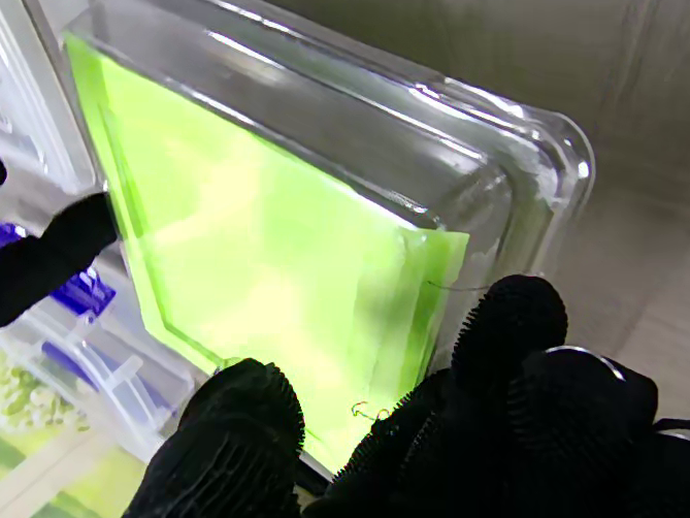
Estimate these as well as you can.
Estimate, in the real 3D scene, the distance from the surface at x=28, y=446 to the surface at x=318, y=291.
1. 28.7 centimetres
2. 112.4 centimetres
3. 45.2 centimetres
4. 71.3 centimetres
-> 4
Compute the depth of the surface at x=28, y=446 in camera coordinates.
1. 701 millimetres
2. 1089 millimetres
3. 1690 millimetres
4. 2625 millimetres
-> 1
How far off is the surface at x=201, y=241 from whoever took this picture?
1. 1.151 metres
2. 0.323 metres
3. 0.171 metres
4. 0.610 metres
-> 3
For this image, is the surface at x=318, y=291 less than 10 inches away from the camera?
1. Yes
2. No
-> 1
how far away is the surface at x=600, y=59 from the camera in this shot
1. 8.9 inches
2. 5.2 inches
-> 2
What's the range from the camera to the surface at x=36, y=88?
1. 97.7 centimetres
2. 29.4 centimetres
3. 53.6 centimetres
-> 2
